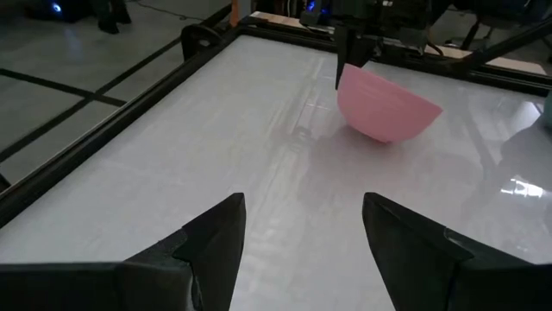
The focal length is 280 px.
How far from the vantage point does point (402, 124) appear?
356mm

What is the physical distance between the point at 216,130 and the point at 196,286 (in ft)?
1.24

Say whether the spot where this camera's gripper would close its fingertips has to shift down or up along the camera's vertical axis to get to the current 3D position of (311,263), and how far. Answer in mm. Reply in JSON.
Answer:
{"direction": "down", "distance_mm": 89}

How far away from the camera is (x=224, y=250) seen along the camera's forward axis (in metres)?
0.08

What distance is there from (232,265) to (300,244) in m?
0.22

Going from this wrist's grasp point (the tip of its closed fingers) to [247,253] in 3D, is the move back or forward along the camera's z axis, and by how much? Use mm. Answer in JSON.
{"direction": "forward", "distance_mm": 178}

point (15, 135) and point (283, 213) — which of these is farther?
point (15, 135)

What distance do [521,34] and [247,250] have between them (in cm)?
66.0

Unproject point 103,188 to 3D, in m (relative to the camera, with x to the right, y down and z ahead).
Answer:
(-0.211, 0.037, 0.334)

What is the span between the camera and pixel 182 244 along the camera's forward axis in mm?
66

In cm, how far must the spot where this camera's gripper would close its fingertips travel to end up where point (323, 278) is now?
19.4

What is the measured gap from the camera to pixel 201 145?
40.0 centimetres

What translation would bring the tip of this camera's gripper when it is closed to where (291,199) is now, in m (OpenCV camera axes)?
(0.006, 0.031, 0.233)

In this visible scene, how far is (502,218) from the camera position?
338 mm

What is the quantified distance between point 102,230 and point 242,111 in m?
0.26

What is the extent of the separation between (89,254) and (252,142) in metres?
0.23

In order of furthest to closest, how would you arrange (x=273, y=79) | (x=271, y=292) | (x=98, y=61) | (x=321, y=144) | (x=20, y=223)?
(x=98, y=61)
(x=273, y=79)
(x=321, y=144)
(x=20, y=223)
(x=271, y=292)

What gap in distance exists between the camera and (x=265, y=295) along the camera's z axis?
258mm

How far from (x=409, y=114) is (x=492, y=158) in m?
0.19

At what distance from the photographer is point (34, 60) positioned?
85.08 inches

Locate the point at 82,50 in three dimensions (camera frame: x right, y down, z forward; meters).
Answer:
(-1.672, -0.913, 2.346)

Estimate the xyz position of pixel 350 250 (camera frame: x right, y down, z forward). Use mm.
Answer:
(77, 98, 297)

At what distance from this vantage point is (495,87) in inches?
22.86

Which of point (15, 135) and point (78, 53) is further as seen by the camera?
point (78, 53)

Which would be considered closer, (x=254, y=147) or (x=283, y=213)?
(x=283, y=213)

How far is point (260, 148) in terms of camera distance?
1.325 feet

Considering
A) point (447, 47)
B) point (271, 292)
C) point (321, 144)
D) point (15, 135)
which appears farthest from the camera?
point (15, 135)
